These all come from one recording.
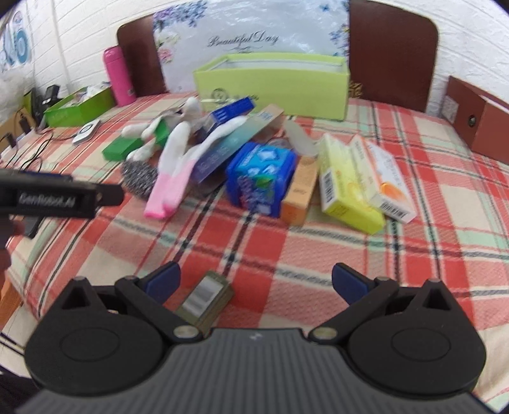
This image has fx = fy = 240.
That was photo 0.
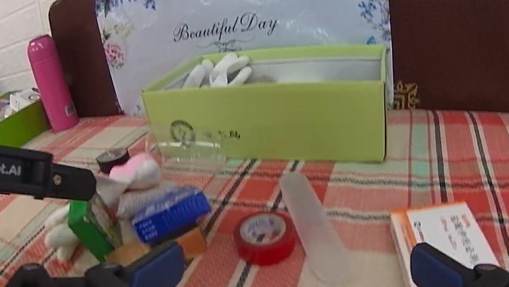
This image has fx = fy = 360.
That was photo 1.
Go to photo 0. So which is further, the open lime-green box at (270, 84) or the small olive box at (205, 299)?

the open lime-green box

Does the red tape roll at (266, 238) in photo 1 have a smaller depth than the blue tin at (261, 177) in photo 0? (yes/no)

no

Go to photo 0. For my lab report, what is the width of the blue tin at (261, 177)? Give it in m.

approximately 0.059 metres

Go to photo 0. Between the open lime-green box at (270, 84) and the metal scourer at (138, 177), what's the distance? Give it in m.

approximately 0.263 metres

